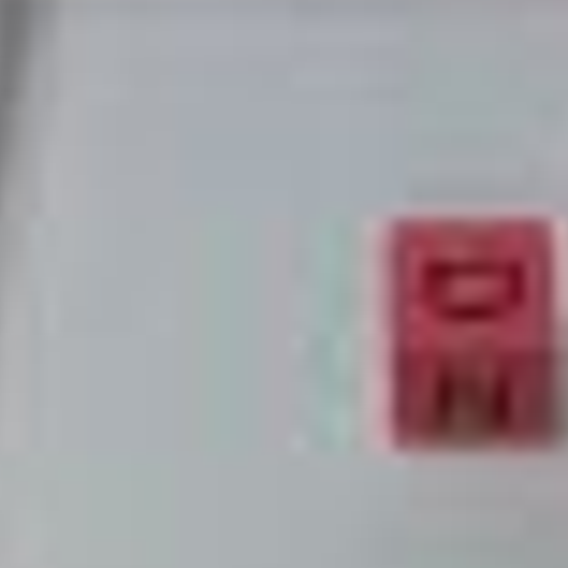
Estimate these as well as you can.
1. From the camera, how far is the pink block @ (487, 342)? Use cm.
It's about 31.2 centimetres away.
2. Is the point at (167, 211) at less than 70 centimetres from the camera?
Yes
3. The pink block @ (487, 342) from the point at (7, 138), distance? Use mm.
That's roughly 155 millimetres.
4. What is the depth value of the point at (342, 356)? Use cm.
35.5 centimetres.
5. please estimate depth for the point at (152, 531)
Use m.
Somewhere near 0.329 metres.
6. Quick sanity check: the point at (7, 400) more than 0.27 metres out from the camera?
Yes
